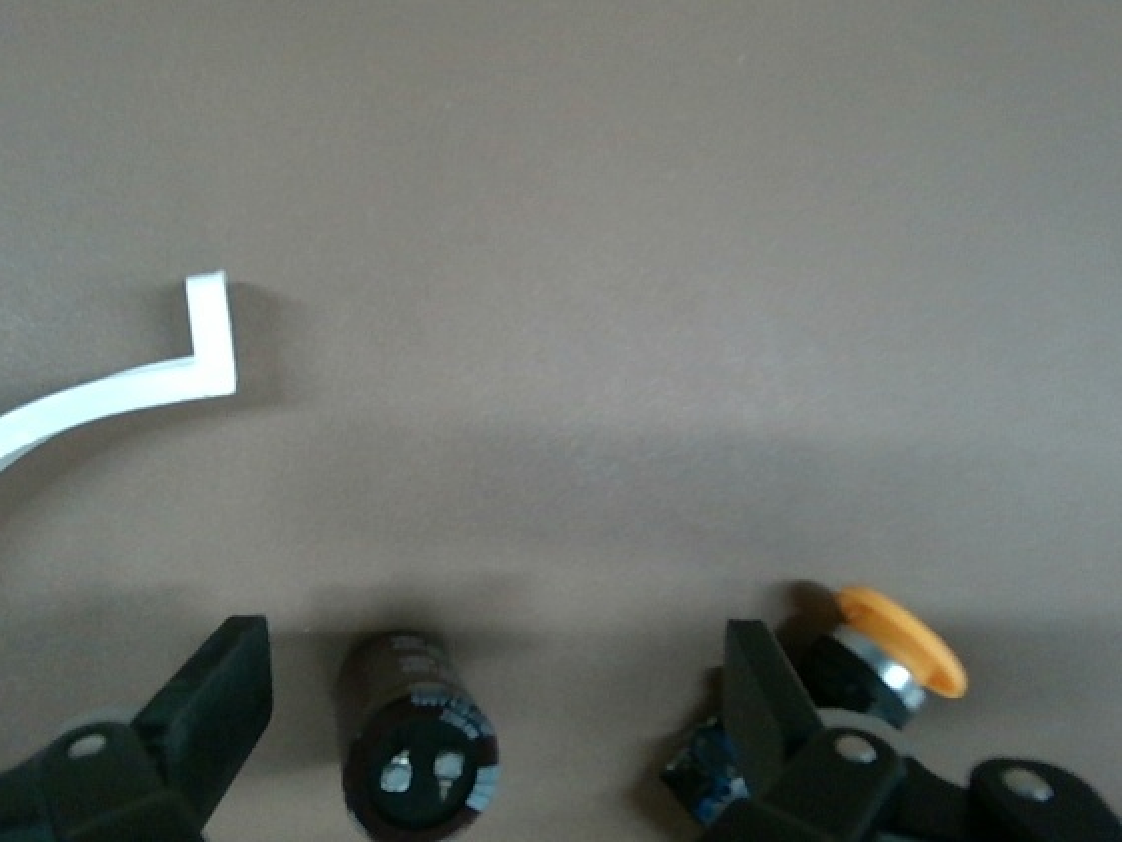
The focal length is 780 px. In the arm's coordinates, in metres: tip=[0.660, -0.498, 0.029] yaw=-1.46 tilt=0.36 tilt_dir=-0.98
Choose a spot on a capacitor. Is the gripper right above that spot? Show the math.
Capacitor: at (422, 759)
Spot straight below the gripper: (467, 631)
Offset right in the image ≈ -0.018 m
Offset up in the image ≈ -0.011 m
Image right, in the arm's axes = (cos(yaw), sin(yaw)) = (cos(-1.46), sin(-1.46)) = (0.111, -0.994)
Image up, in the arm's axes = (-sin(yaw), cos(yaw)) = (0.994, 0.111)
Move = offset right · image right + offset up · image up = -0.018 · (0.111, -0.994) + (-0.011) · (0.994, 0.111) = (-0.013, 0.017) m
Target = tip + move = (0.660, -0.498) + (-0.013, 0.017) = (0.647, -0.481) m
Distance to move = √((-0.013)² + 0.017²) = 0.021 m
Lined up (within 0.02 m)? 0.021 ≥ 0.02, so no
